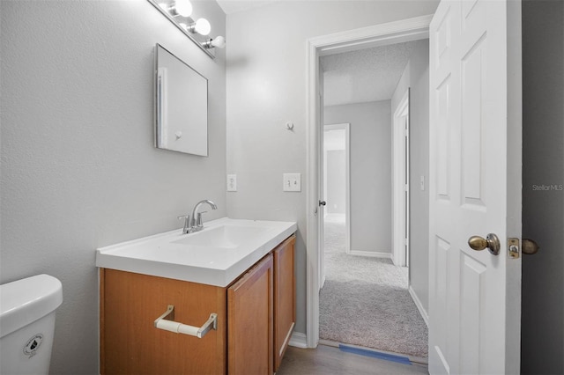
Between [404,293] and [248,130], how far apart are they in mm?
2117

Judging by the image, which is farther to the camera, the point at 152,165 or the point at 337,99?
the point at 337,99

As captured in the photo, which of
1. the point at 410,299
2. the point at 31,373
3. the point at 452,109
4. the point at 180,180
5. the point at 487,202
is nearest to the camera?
the point at 31,373

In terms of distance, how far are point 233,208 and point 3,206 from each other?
115 centimetres

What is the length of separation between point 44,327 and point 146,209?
1.82 ft

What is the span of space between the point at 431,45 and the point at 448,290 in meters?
1.32

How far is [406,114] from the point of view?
293cm

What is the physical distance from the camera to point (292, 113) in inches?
61.8

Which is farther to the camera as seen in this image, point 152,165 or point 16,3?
point 152,165

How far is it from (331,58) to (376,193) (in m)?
1.97

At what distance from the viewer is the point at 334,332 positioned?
5.50 ft

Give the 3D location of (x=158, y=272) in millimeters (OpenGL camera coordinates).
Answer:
(-416, -286, -778)

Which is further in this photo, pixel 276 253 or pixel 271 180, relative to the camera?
pixel 271 180

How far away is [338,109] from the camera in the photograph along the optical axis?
12.0ft

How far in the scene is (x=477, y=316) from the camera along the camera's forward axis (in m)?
0.87

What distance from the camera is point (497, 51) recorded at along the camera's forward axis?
720 millimetres

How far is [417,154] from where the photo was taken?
2092 millimetres

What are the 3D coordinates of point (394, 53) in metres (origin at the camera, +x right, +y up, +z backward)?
(1.09, 1.30, -2.24)

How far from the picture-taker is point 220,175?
1.67 m

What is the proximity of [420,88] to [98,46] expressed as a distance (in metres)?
2.14

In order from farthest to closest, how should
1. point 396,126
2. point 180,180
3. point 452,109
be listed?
point 396,126, point 180,180, point 452,109

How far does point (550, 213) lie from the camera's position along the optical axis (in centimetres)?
79

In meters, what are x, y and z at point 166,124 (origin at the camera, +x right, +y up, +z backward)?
(-0.58, 0.32, -1.17)
